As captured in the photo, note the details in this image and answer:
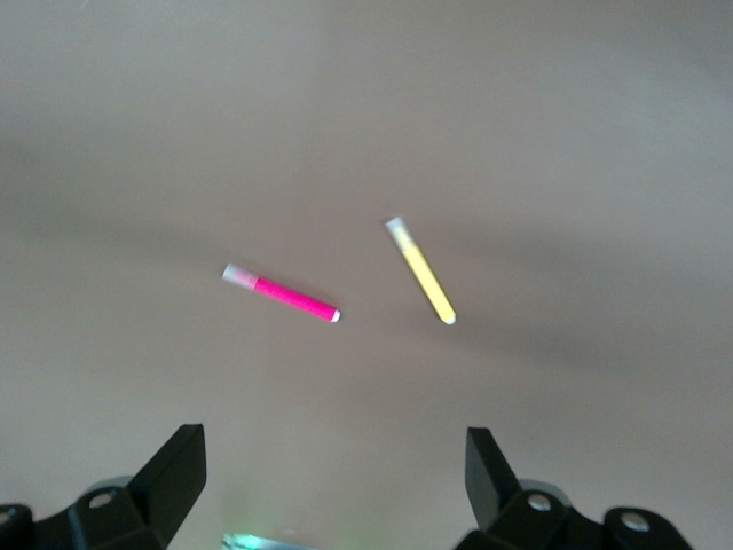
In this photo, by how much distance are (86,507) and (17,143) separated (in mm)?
481

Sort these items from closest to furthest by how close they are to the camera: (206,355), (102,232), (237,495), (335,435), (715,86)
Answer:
(715,86)
(102,232)
(206,355)
(335,435)
(237,495)

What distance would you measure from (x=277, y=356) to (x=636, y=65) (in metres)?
0.469

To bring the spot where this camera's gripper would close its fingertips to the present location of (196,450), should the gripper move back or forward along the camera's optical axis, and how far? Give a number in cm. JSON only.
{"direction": "back", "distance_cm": 2.0}

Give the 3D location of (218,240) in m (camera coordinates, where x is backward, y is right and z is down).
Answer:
(-0.471, -0.161, -0.039)

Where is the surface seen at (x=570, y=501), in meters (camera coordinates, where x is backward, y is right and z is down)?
(-0.583, 0.268, 0.298)

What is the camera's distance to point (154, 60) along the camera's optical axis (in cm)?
41.1

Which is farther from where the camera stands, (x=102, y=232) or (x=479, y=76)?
(x=102, y=232)

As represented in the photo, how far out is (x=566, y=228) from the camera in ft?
1.498

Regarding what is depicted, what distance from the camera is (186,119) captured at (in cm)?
42.9

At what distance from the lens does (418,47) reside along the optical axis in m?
0.402

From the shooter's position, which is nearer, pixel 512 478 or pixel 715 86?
pixel 512 478

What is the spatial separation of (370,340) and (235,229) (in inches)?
7.58

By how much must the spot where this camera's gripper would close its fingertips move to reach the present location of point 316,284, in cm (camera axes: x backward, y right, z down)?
(-32.2, -4.7, -5.1)

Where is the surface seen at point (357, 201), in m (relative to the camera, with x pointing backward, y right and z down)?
(-0.453, -0.012, -0.077)

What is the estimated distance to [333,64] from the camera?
40.8 cm

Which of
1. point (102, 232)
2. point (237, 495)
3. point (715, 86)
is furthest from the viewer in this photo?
point (237, 495)

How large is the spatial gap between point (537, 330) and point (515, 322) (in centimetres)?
2.7

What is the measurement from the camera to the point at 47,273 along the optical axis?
1.603 feet

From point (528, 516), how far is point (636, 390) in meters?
0.513

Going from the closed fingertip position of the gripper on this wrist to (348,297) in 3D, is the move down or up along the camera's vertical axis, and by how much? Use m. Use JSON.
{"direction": "up", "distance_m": 0.037}

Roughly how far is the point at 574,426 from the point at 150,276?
0.530 m

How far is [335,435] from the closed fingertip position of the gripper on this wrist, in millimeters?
418

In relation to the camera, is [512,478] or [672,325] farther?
[672,325]

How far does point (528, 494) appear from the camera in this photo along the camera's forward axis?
10.8 cm

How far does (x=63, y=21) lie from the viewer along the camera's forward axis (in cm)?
40.2

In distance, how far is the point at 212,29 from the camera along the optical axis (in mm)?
401
